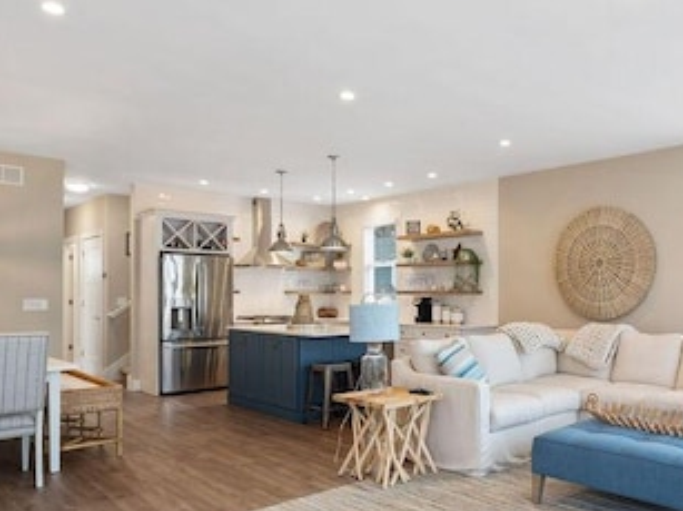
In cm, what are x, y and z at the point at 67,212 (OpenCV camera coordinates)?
(-409, -62, 1055)

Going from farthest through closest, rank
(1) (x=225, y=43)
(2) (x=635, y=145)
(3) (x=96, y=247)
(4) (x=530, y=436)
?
(3) (x=96, y=247)
(2) (x=635, y=145)
(4) (x=530, y=436)
(1) (x=225, y=43)

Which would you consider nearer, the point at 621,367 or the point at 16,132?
the point at 621,367

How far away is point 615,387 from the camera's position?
463cm

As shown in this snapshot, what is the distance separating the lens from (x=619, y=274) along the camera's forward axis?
18.4 ft

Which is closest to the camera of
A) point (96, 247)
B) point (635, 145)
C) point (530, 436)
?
point (530, 436)

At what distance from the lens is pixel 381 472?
3945mm

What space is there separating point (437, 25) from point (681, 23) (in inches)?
50.0

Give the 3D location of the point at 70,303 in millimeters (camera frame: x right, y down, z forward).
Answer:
(-3996, 779, 10278)

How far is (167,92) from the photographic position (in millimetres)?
4596

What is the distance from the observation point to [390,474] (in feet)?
13.3

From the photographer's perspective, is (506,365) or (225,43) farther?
(506,365)

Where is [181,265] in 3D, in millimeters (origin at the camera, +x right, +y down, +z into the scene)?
(-1927, 158, 8263)

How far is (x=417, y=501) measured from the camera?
3.59 m

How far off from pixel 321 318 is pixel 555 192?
14.3 ft

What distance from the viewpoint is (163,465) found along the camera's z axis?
4691mm

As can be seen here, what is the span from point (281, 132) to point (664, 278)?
373 centimetres

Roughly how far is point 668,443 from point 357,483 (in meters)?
1.99

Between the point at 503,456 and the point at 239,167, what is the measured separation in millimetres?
4372

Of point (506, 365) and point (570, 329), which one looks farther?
point (570, 329)

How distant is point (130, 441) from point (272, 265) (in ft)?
10.9

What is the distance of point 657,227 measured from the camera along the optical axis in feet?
17.6

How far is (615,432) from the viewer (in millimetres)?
3299
